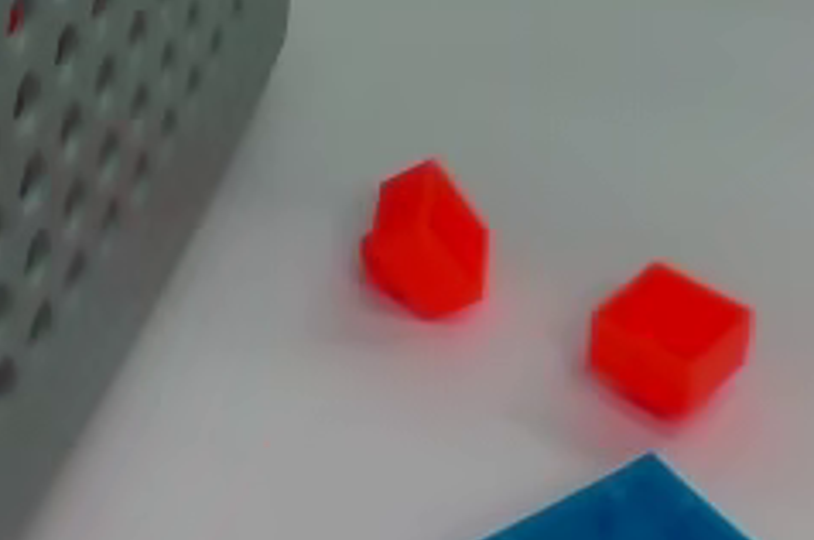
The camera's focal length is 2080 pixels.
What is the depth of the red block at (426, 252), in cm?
28.9
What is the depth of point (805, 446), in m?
0.273
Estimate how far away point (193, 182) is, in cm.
28.6
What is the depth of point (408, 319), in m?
0.293
